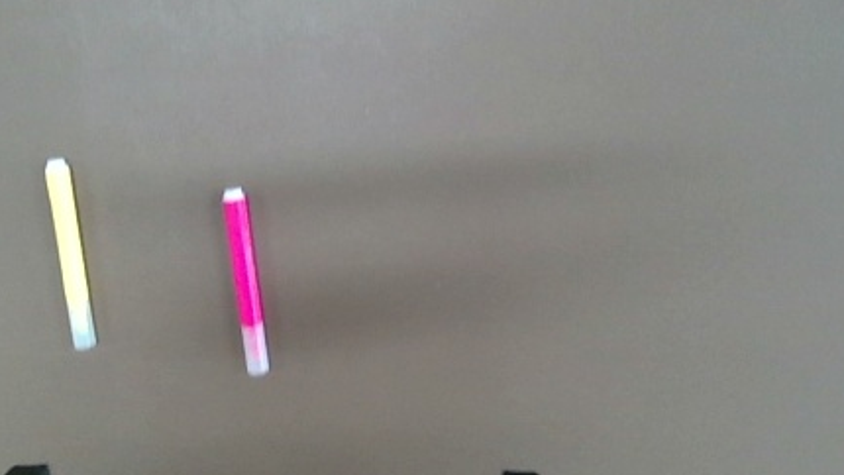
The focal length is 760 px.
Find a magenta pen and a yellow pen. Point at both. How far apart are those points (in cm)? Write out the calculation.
Magenta pen: at (250, 279), depth ≈ 52.8 cm
Yellow pen: at (69, 254), depth ≈ 52.4 cm
Gap across the image ≈ 12.6 cm
Depth gap = 52.8 - 52.4 = 0.4 cm
Straight-line distance = sqrt(gap across the image^2 + depth gap^2) = sqrt(12.6^2 + 0.4^2) = 12.6 cm
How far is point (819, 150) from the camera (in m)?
0.532
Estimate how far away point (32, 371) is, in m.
0.543
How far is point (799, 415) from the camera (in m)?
0.564
